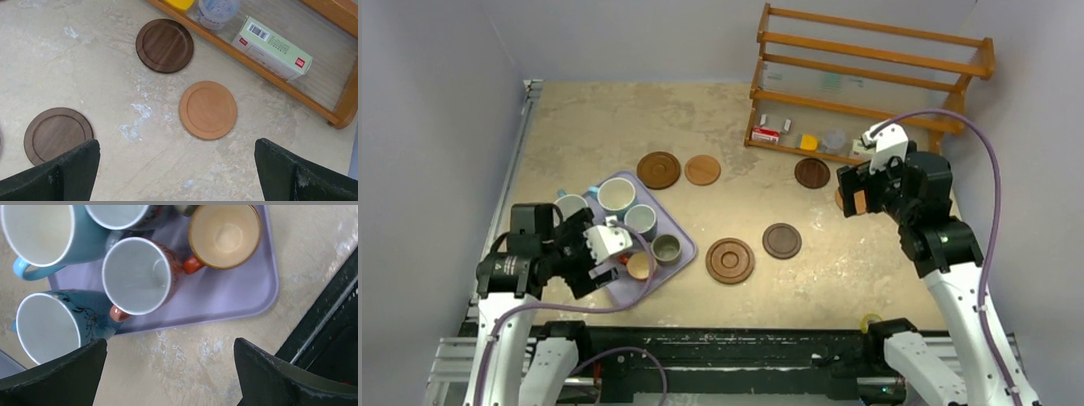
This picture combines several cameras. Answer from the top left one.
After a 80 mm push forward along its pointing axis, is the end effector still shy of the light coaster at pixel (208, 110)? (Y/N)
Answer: Y
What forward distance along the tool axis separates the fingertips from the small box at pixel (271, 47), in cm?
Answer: 23.2 cm
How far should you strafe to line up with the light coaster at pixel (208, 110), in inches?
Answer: 1.8 in right
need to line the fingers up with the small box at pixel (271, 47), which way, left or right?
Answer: Right
